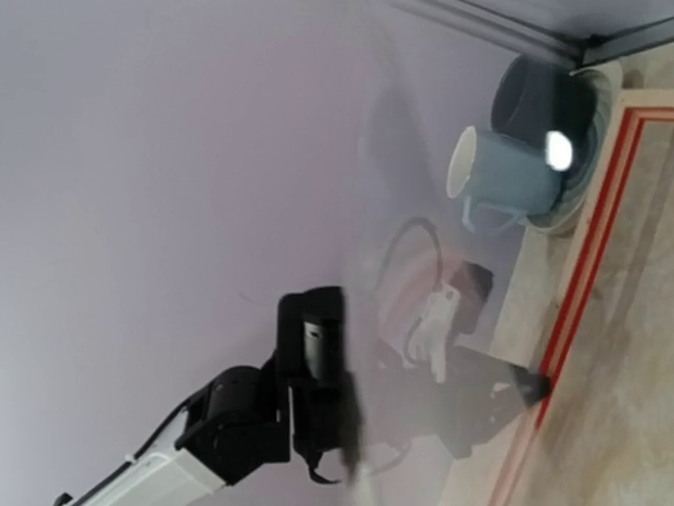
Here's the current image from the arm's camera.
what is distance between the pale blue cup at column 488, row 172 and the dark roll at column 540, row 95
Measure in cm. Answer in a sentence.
Measured in 3D, the distance from the pale blue cup at column 488, row 172 to the dark roll at column 540, row 95 is 10.5 centimetres.
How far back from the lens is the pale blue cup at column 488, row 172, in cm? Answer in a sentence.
The depth of the pale blue cup at column 488, row 172 is 66.9 centimetres.
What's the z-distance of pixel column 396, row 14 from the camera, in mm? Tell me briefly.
The depth of pixel column 396, row 14 is 775 millimetres.
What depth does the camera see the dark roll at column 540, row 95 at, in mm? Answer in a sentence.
In this image, the depth of the dark roll at column 540, row 95 is roughly 678 millimetres.
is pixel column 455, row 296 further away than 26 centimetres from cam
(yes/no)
Yes
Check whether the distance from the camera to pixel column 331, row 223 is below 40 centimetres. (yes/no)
No
